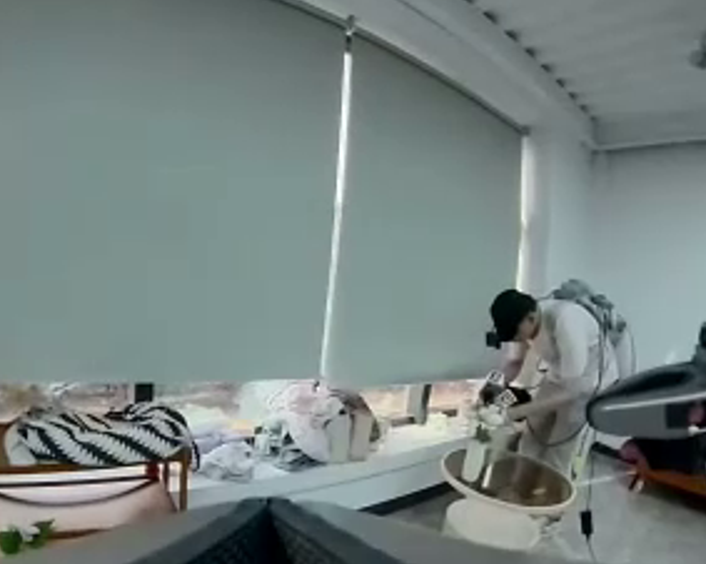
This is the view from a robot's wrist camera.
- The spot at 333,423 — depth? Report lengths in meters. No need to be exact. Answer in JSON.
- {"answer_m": 1.60}
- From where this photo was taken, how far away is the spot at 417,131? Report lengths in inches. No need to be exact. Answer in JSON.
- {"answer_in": 84}
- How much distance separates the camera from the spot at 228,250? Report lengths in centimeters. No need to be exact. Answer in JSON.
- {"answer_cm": 148}
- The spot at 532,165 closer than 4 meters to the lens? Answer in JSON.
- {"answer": true}
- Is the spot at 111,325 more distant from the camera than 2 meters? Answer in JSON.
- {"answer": false}
